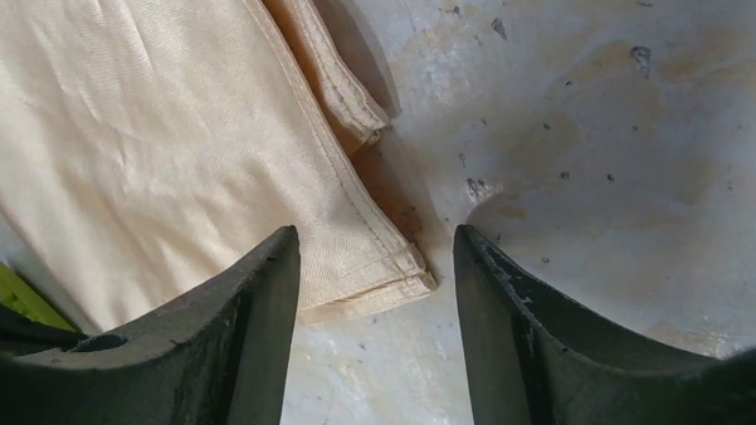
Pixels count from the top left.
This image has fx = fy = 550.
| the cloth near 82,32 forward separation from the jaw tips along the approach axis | 8.9cm |
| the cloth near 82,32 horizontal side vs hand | Left |
